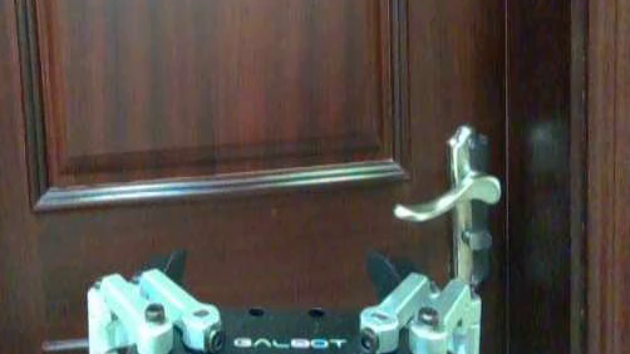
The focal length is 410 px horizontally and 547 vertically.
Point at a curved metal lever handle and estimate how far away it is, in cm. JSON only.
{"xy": [478, 187], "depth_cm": 43.1}
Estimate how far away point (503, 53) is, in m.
0.460
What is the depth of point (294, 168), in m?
0.476
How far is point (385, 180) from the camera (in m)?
0.474
